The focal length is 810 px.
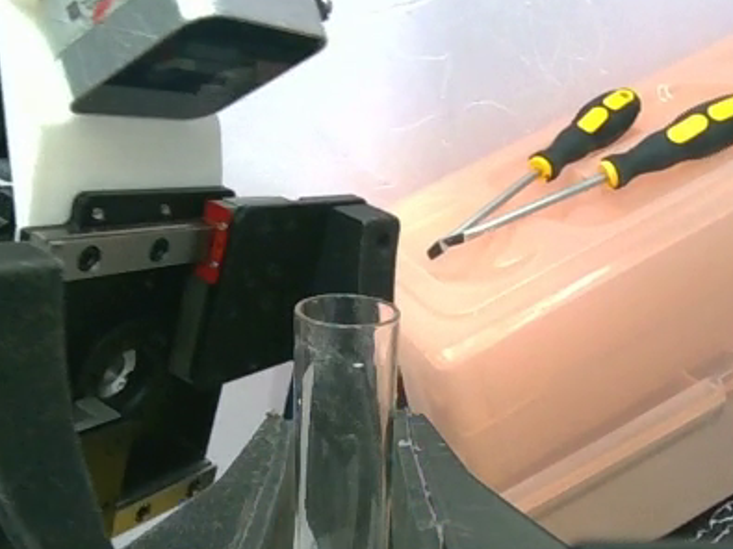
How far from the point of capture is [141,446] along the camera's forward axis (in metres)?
0.206

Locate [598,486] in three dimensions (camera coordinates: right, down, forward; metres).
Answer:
(0.130, 0.119, 0.444)

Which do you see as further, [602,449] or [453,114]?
[453,114]

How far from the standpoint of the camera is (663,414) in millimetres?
439

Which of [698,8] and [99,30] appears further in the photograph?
[698,8]

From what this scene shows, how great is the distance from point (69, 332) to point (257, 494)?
9.4 centimetres

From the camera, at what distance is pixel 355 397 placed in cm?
12.9

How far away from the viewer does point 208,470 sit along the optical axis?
0.235 m

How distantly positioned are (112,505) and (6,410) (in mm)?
70

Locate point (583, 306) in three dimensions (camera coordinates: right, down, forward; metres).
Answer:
(0.110, 0.017, 0.409)

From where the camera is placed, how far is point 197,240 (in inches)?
7.47

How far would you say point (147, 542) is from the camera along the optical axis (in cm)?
8.4

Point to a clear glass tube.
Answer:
(344,434)

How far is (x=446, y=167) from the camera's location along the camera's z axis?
0.600m

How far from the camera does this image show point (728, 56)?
57.0 cm

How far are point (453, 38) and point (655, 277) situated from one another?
0.239 m

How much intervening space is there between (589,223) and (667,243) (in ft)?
0.141

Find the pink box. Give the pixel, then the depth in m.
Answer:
(720,303), 0.435 m

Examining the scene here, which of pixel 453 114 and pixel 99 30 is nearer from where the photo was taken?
pixel 99 30
